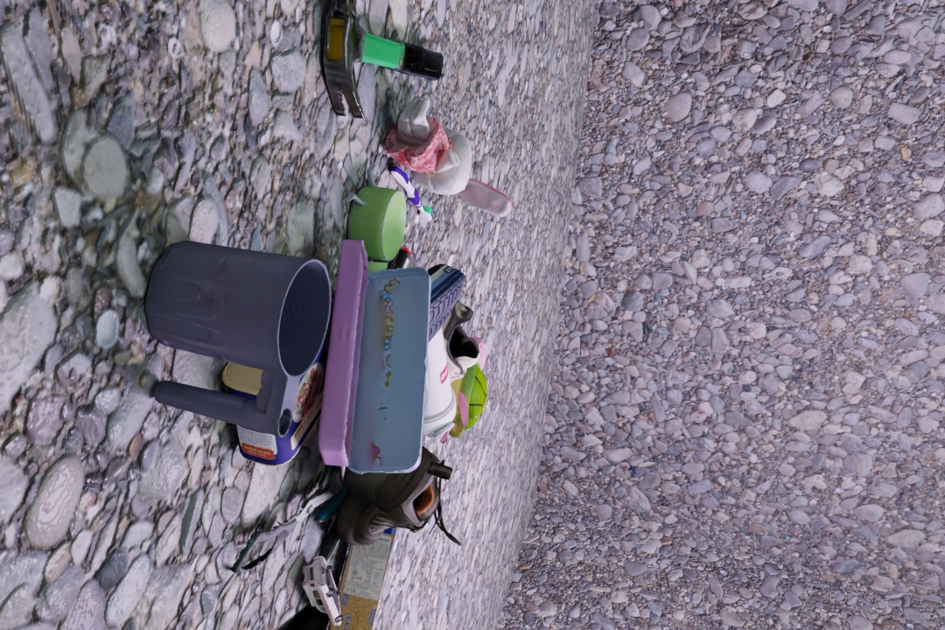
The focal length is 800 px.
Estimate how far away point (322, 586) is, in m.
0.932
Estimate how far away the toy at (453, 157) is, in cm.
97.2
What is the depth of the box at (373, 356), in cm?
75.7
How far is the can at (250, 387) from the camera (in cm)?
71.3
